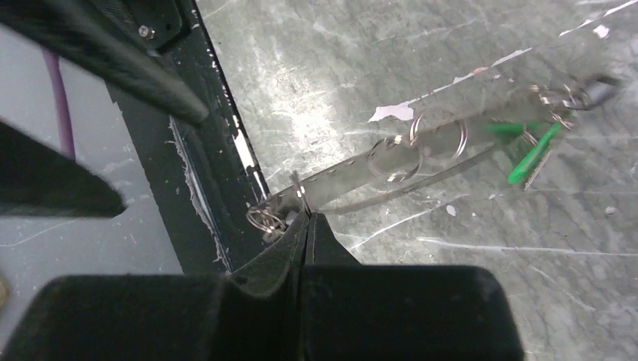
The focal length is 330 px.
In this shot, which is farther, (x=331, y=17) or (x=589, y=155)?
(x=331, y=17)

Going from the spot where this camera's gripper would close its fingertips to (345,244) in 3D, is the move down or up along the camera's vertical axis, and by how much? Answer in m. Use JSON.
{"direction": "down", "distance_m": 0.035}

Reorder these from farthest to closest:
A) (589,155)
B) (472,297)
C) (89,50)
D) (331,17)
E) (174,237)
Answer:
1. (174,237)
2. (331,17)
3. (589,155)
4. (89,50)
5. (472,297)

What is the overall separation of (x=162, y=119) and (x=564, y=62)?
324 mm

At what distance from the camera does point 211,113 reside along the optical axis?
294 millimetres

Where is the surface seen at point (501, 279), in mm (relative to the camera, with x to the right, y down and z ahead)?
(126, 71, 231)

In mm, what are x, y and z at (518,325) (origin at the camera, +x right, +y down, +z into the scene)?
(138, 104, 230)

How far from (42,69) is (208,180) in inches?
9.55

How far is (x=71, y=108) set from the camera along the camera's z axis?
34.8cm

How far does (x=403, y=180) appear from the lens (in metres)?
0.244

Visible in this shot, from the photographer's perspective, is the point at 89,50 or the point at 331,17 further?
the point at 331,17

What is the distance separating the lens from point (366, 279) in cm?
3.3

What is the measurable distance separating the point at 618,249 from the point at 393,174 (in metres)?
0.149

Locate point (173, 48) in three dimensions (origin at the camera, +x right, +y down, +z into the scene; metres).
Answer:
(-0.140, -0.121, 0.300)

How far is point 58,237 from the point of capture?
1.242ft

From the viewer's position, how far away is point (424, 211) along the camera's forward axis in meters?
0.243

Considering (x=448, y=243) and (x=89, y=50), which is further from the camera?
(x=448, y=243)

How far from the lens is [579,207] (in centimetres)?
21.0

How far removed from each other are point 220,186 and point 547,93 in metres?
0.262

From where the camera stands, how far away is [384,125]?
0.246 meters

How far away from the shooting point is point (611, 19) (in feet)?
0.641

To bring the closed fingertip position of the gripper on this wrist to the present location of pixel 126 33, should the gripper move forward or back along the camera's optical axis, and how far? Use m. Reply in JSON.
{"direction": "back", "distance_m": 0.064}

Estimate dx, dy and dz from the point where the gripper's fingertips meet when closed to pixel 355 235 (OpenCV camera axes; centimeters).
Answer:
(3.0, 2.7, 11.3)

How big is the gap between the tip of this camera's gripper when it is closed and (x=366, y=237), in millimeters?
120

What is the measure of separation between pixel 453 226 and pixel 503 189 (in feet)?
0.138

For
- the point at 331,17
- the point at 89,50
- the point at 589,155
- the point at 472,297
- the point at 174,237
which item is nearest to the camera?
the point at 472,297

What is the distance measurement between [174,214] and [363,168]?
19.1cm
